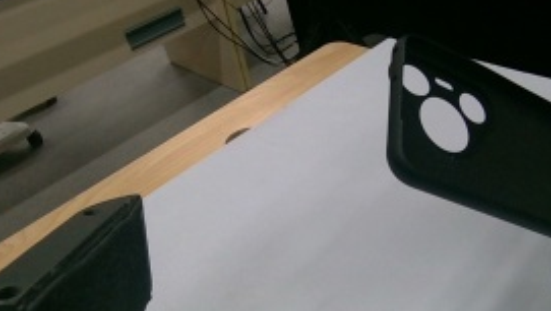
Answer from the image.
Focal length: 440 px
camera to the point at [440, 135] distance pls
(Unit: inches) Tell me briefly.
16.8 inches, roughly.
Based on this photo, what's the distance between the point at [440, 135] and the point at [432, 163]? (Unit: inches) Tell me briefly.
About 10.8 inches, straight-line.
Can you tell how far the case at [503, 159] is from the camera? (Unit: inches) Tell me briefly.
It's about 7.7 inches away.
